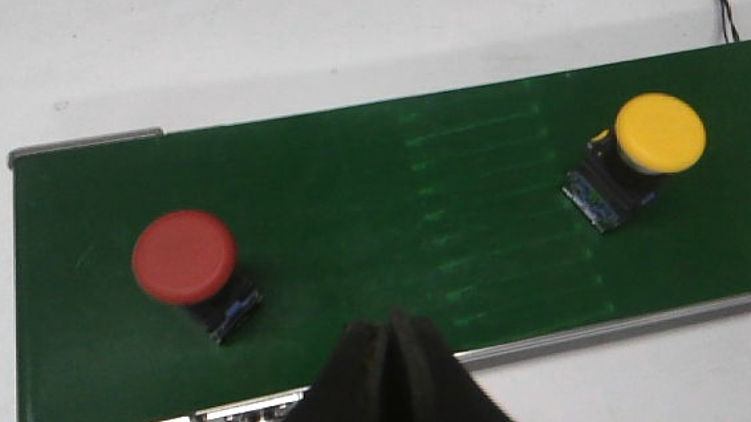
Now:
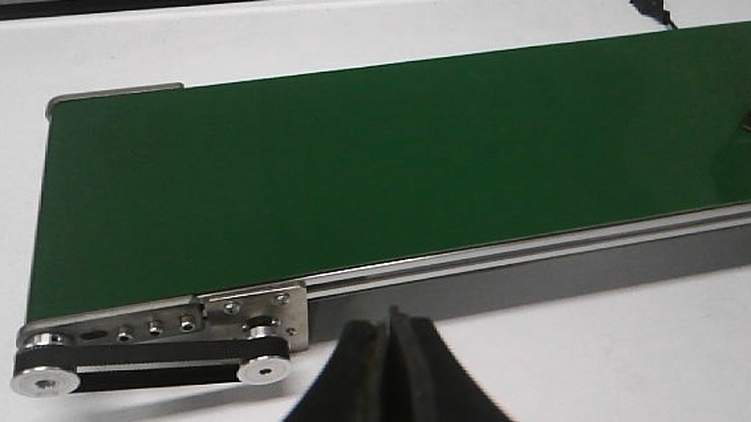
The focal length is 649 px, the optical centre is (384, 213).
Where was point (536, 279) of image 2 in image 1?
hidden
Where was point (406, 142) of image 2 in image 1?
[414, 208]
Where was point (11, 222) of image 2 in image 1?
out of view
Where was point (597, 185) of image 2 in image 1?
[619, 266]
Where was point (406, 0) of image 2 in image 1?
out of view
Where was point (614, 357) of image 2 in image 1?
[616, 420]
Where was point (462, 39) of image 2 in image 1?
[476, 7]
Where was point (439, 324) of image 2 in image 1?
hidden
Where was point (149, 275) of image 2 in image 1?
[142, 390]
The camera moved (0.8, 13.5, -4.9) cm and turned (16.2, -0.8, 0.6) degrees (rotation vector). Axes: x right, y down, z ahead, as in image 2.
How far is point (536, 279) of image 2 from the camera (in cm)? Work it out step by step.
Same point in image 1: hidden, so can't triangulate
Depth by eye ≈ 40.7 cm
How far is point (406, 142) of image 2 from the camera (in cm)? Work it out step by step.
Same point in image 1: (414, 208)
Lens distortion: small
Without the rotation = (414, 208) rotated by (-16.2, 0.8, -0.6) degrees = (425, 396)
Parallax in y = 396 - 142 = 254 px
Pixels from centre = 396 - 213 = 183 px
Depth = (focal length * move down - pixels from centre * move ahead) / parallax = (649 * 13.5 - 183 * (-4.9)) / 254 = (8761.5 - (-896.7)) / 254 = 9658.2 / 254 = 38.0 cm
